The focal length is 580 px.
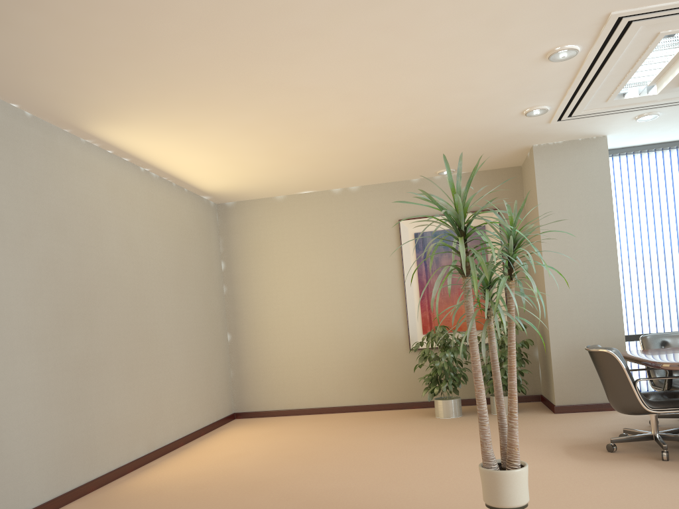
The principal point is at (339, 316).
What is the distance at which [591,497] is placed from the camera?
367cm

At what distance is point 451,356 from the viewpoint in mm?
6794

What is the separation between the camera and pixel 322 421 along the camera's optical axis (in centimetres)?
741

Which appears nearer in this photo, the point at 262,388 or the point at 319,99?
the point at 319,99

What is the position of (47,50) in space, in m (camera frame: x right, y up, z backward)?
(-1.79, 1.63, -3.58)

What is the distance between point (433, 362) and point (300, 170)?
272 cm

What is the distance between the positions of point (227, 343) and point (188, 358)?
1.28 m

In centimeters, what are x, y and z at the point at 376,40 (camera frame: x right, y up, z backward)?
(24, 180, -382)

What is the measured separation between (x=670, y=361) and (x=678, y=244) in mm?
3583

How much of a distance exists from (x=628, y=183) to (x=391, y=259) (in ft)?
9.98

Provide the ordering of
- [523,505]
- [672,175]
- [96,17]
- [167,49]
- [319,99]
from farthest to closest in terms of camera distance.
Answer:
[672,175] → [319,99] → [167,49] → [96,17] → [523,505]

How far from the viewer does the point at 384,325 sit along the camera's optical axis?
7.85 m

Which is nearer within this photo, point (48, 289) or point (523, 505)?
point (523, 505)

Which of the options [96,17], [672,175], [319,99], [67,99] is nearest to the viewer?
[96,17]

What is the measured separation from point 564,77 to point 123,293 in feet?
14.3

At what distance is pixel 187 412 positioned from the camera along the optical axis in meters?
6.78

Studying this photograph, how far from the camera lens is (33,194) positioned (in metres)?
4.48

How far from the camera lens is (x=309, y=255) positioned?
802 cm

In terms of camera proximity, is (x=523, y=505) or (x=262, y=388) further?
(x=262, y=388)

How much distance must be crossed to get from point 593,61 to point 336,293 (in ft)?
14.3

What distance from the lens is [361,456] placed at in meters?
5.31

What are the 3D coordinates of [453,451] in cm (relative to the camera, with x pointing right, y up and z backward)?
(102, -120, -519)

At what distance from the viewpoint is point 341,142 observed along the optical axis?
5.92 meters
